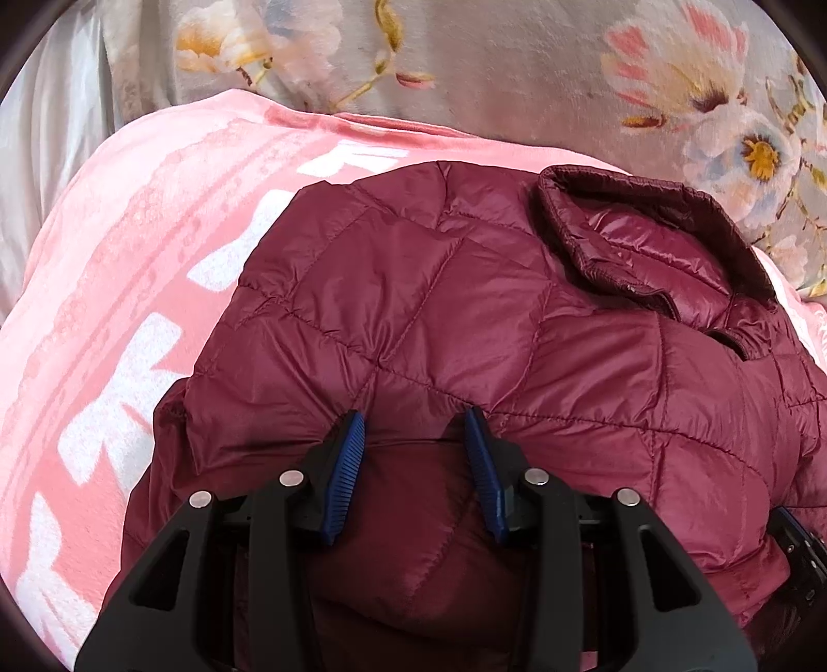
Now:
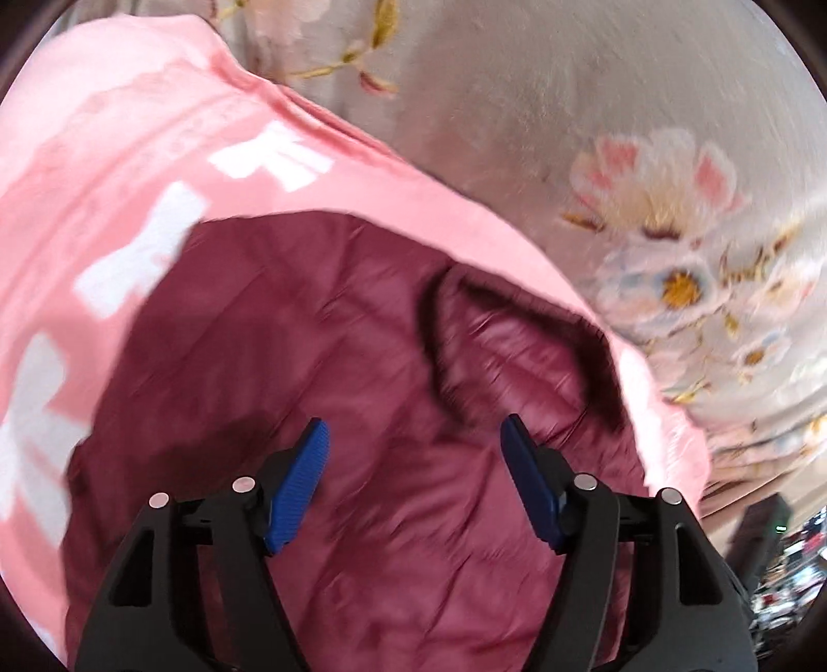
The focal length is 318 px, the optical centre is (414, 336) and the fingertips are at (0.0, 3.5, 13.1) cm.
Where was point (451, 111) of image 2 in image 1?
[485, 72]
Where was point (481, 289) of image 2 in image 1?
[578, 178]
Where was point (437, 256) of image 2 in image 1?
[530, 175]
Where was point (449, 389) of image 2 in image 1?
[587, 263]
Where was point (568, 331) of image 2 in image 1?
[679, 211]
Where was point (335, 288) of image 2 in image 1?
[444, 211]
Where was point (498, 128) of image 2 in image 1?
[528, 68]
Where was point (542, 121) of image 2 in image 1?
[555, 43]
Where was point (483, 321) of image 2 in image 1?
[598, 220]
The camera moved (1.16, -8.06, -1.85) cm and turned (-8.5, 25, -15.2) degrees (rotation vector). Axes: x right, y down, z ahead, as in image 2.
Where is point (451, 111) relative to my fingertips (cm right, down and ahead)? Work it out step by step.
Same point in image 1: (485, 72)
Lens distortion: too large to triangulate
Estimated depth: about 23.5 cm
Right of the camera: about 3.4 cm
Down from the camera: about -20.4 cm
From the fingertips = (right, down, depth) - fingertips = (3.4, -20.4, 23.5) - (0.0, 3.5, 13.1) = (3.4, -23.9, 10.4) cm
Would the fingertips close on that exact spot? no
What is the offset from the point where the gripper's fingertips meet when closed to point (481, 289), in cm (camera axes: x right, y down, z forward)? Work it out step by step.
Same point in image 1: (578, 178)
Lens distortion: too large to triangulate
Estimated depth: about 22.2 cm
Right of the camera = (x - centre x) * depth / focal length = (481 - 414) * 22.2 / 318 = 4.7 cm
Down from the camera = (y - centre y) * depth / focal length = (289 - 336) * 22.2 / 318 = -3.3 cm
From the fingertips = (right, down, depth) - fingertips = (4.7, -3.3, 22.2) - (0.0, 3.5, 13.1) = (4.7, -6.8, 9.1) cm
Would the fingertips close on that exact spot? no
